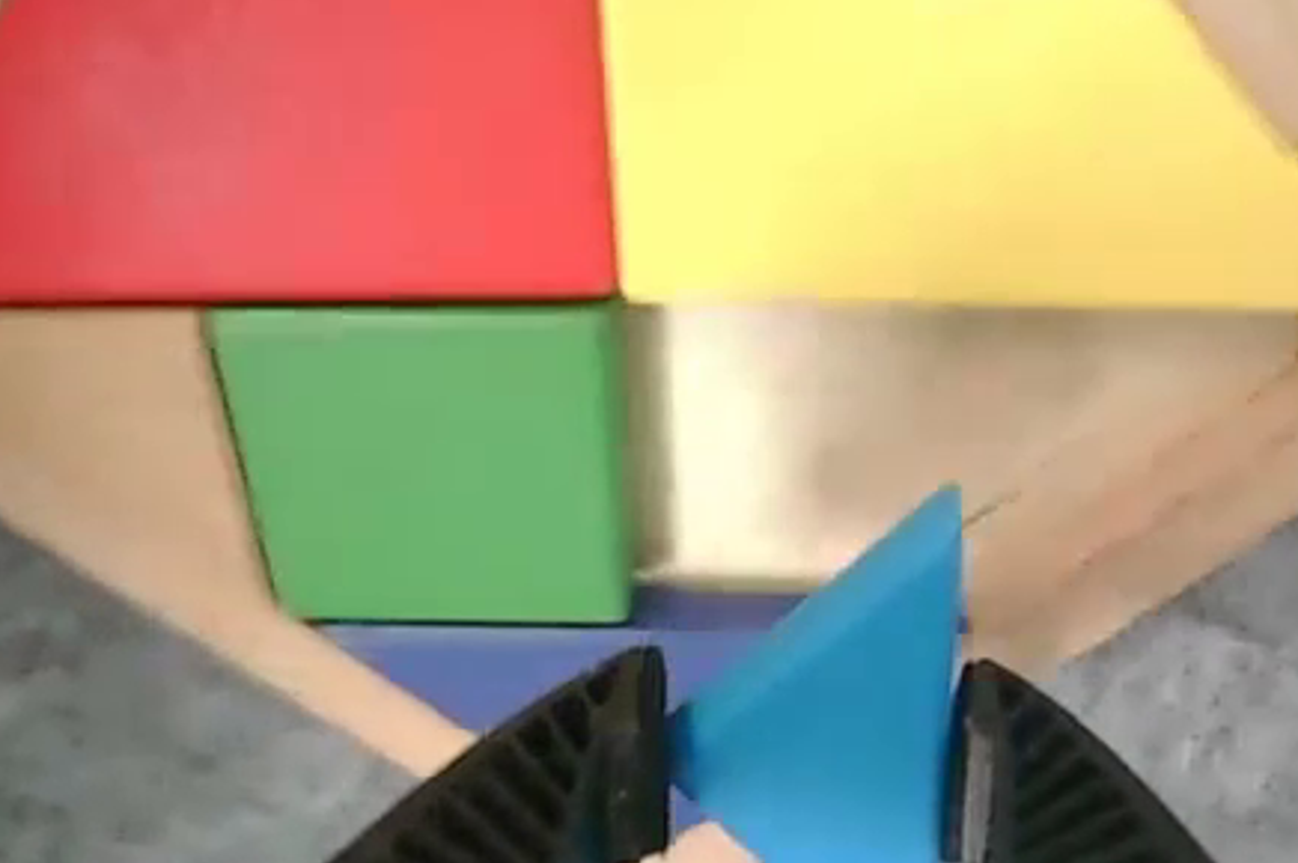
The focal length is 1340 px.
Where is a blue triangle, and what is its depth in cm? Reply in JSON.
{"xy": [814, 751], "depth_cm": 11.7}
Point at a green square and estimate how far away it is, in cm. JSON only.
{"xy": [430, 453], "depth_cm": 12.7}
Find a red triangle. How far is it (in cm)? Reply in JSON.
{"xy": [290, 66], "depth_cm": 10.9}
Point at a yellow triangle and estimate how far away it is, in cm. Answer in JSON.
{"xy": [900, 75], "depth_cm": 10.9}
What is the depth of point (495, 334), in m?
0.12
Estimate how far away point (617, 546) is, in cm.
13.4
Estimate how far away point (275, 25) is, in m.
0.11
